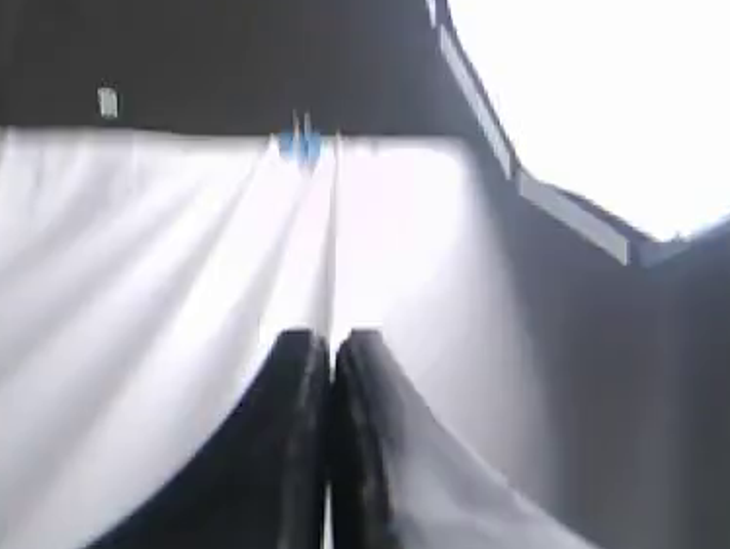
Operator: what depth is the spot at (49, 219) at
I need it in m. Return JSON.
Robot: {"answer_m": 0.900}
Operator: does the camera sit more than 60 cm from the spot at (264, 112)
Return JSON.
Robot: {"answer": true}
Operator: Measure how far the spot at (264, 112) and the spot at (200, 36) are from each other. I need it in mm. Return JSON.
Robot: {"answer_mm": 165}
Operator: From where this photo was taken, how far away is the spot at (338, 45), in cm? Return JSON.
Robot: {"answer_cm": 144.9}
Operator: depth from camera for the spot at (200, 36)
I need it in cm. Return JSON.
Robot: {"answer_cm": 146.2}
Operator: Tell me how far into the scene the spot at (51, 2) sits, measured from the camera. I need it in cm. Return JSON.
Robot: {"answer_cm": 147.8}
